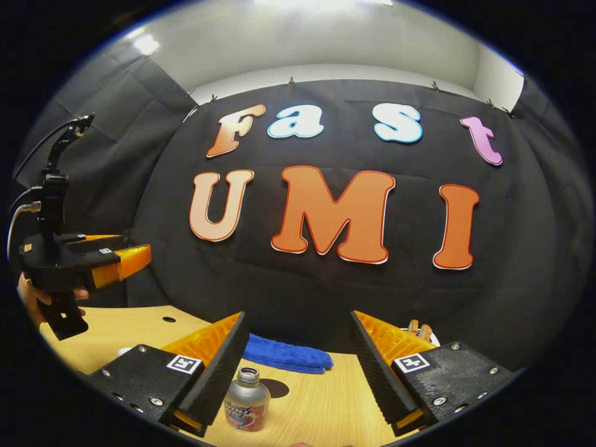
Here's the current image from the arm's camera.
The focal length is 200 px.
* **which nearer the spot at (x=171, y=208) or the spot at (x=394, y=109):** the spot at (x=394, y=109)
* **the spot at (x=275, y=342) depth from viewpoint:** 53.8 centimeters
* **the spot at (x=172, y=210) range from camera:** 75.0 centimeters
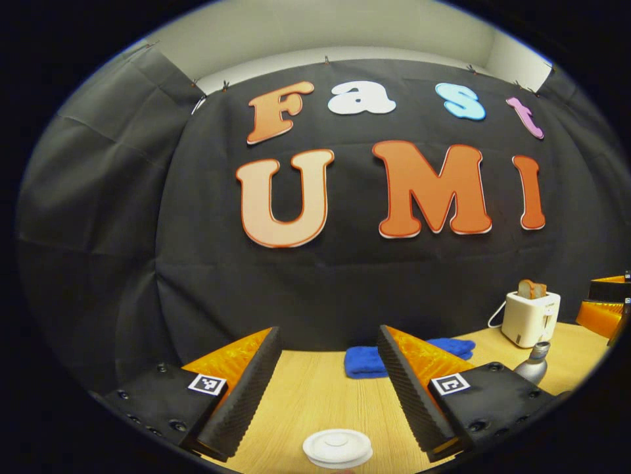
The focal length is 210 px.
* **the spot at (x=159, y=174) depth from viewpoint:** 61.4 centimeters
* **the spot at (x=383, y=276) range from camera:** 57.0 centimeters
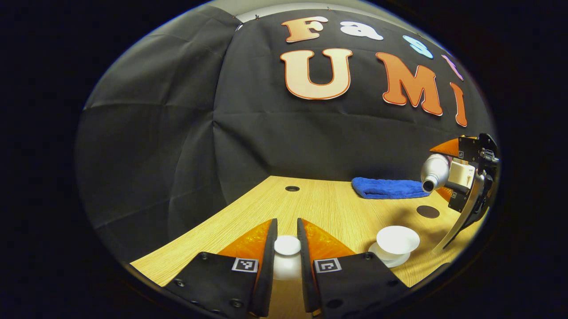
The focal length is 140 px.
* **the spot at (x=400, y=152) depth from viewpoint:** 49.2 centimeters
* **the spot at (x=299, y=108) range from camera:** 57.1 centimeters
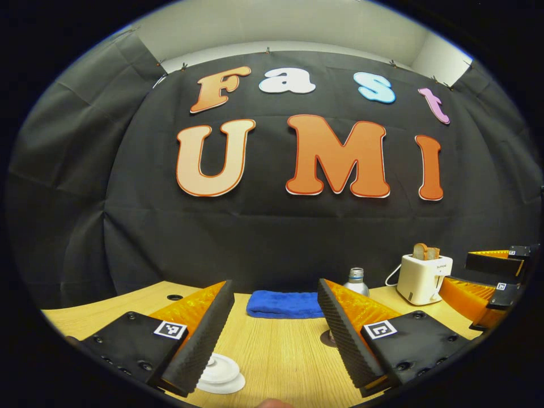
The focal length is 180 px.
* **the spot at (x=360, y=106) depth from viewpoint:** 55.8 centimeters
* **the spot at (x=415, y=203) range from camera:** 50.3 centimeters
